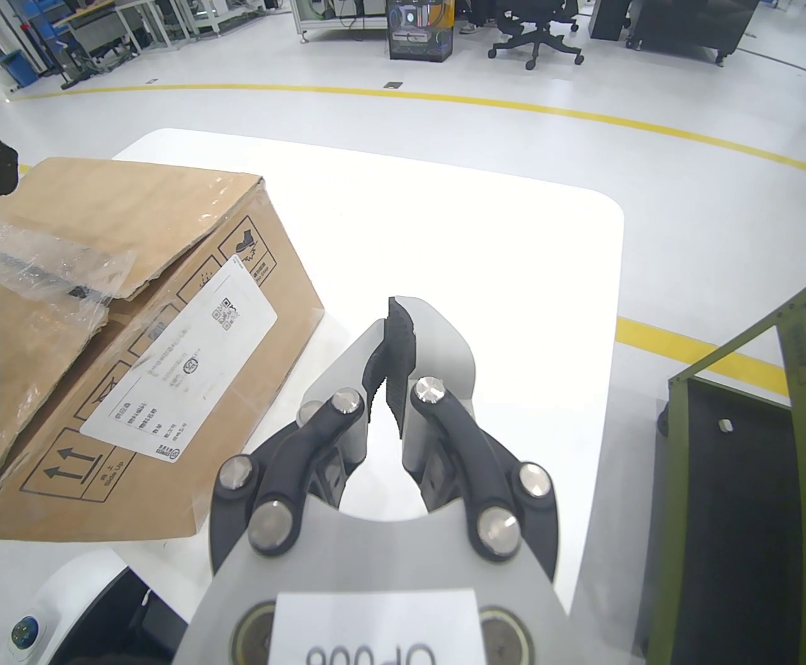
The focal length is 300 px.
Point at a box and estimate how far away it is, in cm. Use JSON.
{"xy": [160, 303], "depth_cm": 16.3}
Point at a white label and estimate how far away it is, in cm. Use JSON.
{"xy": [158, 407], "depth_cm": 17.6}
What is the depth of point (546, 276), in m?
0.33
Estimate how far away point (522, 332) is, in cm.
30.2
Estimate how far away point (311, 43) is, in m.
2.79
